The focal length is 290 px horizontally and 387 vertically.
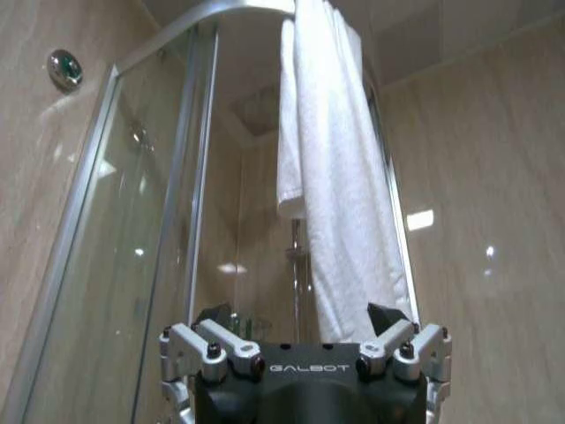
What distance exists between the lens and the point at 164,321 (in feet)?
1.873

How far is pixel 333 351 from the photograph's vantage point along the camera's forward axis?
132 mm

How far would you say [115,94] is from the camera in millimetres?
1003

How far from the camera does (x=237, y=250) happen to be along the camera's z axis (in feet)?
5.303

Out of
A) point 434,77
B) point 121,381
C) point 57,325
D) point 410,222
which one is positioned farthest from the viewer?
point 434,77

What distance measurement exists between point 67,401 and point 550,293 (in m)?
1.438

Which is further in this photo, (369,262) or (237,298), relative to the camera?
(237,298)

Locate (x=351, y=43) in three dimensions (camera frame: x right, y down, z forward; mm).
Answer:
(213, -409, 908)

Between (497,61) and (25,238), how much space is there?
6.076ft

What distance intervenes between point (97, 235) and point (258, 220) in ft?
2.953

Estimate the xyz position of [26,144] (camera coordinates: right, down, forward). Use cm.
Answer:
(-69.9, -14.4, 77.5)

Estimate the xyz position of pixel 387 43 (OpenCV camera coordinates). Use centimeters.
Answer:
(49.1, -61.2, 135.9)

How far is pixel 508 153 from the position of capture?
1186 millimetres

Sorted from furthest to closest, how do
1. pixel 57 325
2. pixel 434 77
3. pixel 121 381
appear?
pixel 434 77, pixel 57 325, pixel 121 381

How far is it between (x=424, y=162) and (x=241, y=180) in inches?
39.95

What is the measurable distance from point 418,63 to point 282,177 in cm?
114.1

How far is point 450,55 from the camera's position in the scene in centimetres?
140.2

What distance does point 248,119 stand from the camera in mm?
1295

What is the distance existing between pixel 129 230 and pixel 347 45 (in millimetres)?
710

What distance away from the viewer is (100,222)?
83.1 cm

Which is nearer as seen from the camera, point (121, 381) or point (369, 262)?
point (369, 262)

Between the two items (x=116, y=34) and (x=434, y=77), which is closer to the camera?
(x=116, y=34)

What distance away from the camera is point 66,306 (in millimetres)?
737
